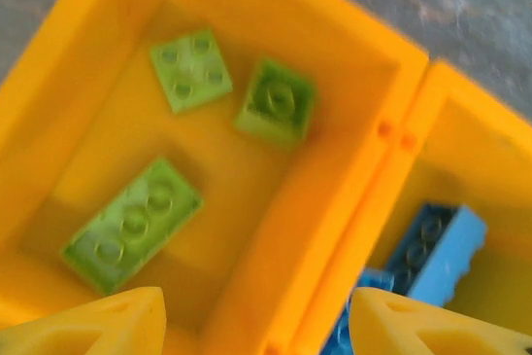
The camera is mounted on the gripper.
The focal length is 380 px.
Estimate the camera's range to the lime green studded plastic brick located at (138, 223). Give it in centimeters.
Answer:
18.0 cm
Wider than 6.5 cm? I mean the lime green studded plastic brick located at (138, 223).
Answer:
Nope
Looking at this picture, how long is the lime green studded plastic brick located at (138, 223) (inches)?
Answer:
2.6 in
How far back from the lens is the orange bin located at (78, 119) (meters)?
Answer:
0.163 m
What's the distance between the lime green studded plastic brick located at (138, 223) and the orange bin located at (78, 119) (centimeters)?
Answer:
5.4 cm
